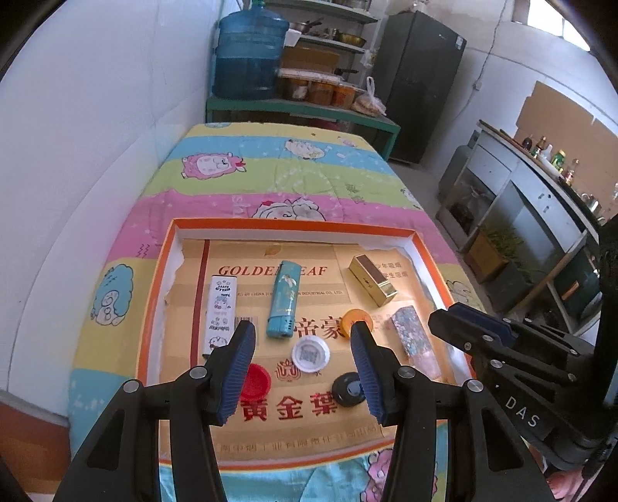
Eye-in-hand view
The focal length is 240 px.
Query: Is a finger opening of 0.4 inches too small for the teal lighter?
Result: yes
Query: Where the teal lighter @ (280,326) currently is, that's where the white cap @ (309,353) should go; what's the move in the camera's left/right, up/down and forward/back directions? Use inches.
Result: left: 1.0 inches, up: 0.8 inches and forward: 0.2 inches
